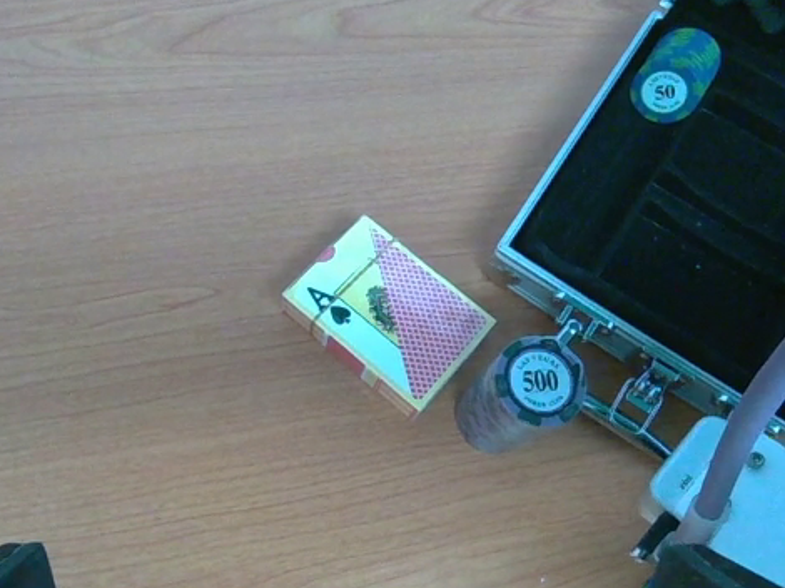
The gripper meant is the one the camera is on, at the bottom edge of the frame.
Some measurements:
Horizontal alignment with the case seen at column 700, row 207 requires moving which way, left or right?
Right.
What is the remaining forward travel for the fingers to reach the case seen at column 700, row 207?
30.6 centimetres.
